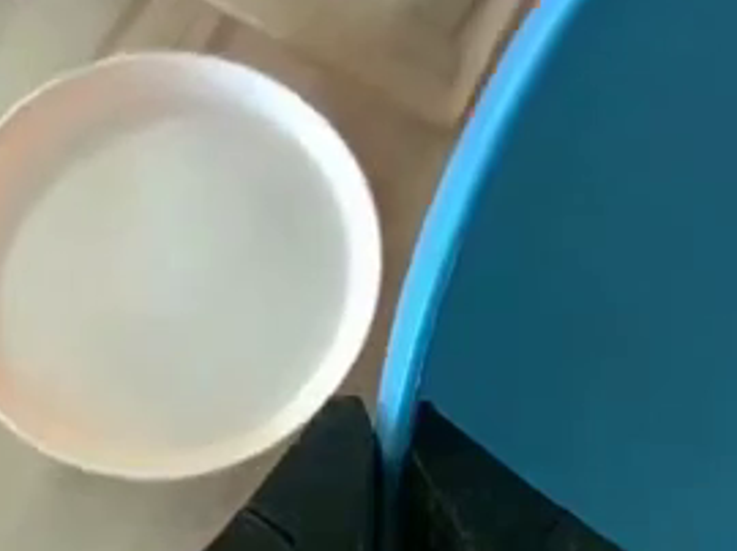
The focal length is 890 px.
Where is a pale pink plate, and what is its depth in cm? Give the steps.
Position in the image: (159, 260)
Edges: (158, 53), (158, 478)
Span in pixels = 478 - 53 = 425 px
True span: about 18.7 cm
Distance from the camera = focal length * true span / span in pixels = 890 * 18.7 / 425 = 39.2 cm
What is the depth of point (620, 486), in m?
0.13
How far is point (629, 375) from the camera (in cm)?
12.3
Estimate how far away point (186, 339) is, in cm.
38.3
